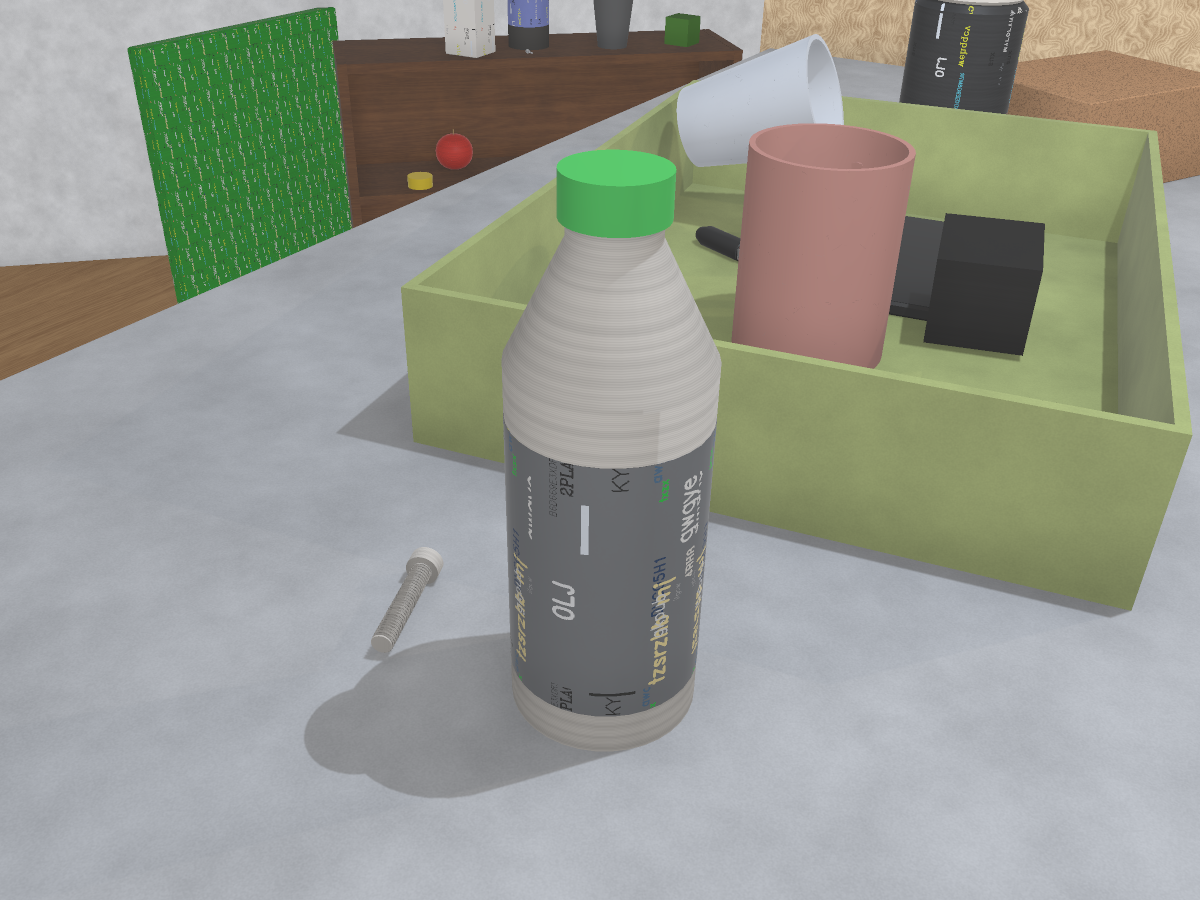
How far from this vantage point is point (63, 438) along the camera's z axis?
0.49 m

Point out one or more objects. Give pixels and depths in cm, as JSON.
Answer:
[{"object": "block", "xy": [985, 283], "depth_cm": 54.9}, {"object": "bottle", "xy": [608, 465], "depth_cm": 28.7}]

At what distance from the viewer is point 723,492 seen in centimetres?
44.7

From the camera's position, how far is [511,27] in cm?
202.6

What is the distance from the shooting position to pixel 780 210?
0.51 meters

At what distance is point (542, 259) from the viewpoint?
1.895 ft

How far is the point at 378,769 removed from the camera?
334 millimetres

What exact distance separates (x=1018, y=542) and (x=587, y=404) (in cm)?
20.9

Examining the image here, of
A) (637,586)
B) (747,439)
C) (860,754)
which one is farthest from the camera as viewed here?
(747,439)

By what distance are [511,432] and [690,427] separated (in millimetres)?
49

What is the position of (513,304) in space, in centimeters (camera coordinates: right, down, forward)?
(-3.5, -5.9, 44.5)

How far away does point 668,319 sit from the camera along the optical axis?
0.28 meters

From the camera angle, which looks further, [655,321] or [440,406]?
[440,406]

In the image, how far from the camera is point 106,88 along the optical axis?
281.1cm

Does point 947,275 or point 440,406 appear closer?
point 440,406

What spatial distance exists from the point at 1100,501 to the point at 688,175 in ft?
1.55

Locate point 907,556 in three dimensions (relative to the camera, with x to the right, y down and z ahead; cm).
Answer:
(11.9, 4.1, 42.9)

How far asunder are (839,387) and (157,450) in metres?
0.29
